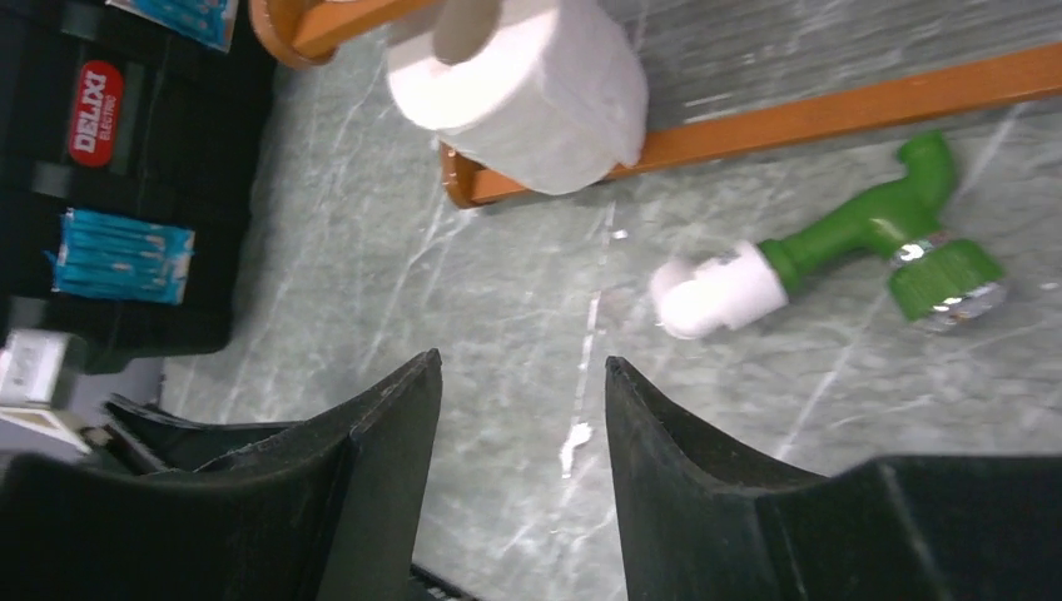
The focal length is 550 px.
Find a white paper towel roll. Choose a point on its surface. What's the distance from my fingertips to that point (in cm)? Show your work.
Where the fingertips would meet: pixel (519, 366), depth ~ 14.9 cm
White paper towel roll: pixel (514, 71), depth ~ 23.0 cm
Forward = object depth - fingertip depth = 23.0 - 14.9 = 8.1 cm
Right of the fingertips ~ -0.6 cm
Down from the fingertips ~ -11.5 cm
Distance = sqrt(forward**2 + right**2 + down**2) = sqrt(8.1**2 + (-0.6)**2 + (-11.5)**2) = 14.1 cm
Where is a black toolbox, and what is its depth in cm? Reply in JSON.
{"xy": [149, 159], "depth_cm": 43.8}
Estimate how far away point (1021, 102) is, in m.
0.241
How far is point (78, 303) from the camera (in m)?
0.412
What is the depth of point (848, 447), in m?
0.264
